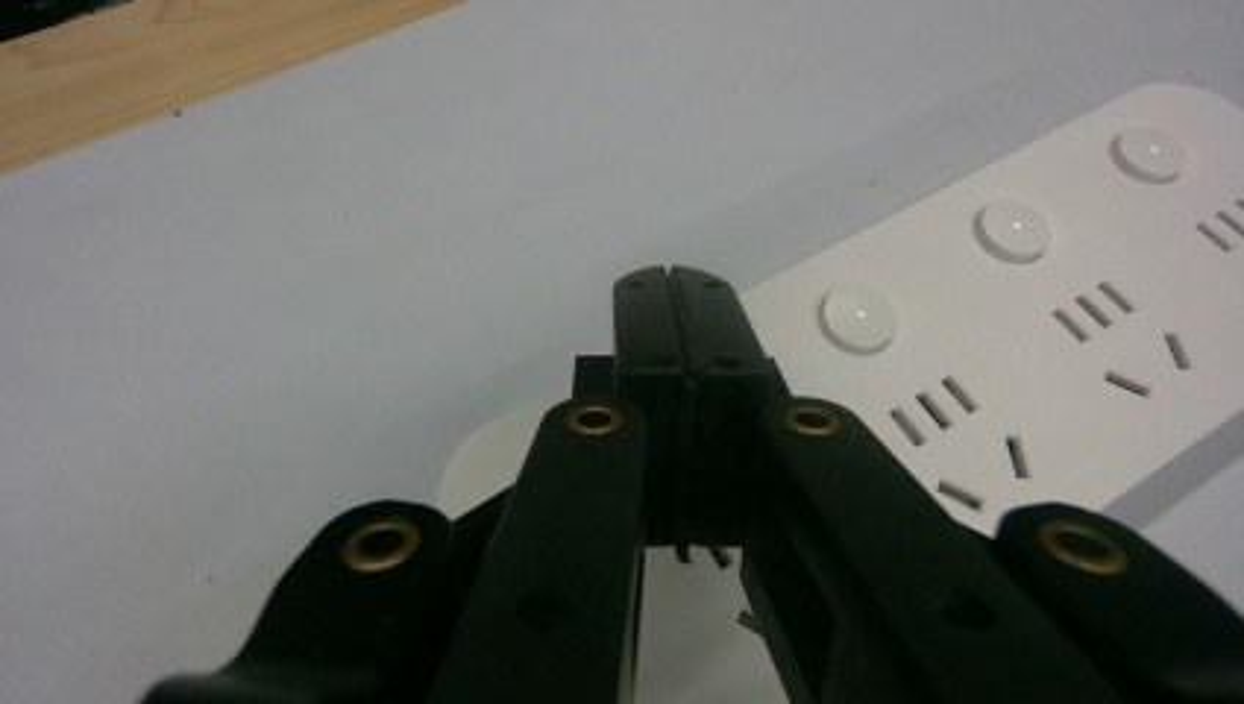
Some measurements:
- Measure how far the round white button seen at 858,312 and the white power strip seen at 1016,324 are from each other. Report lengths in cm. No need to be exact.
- Around 3cm, point to point.
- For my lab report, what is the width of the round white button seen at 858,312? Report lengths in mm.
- About 15mm.
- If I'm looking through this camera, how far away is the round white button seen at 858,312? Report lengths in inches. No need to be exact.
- Its depth is about 5in.
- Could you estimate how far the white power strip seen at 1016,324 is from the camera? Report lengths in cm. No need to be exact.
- 13cm from the camera.
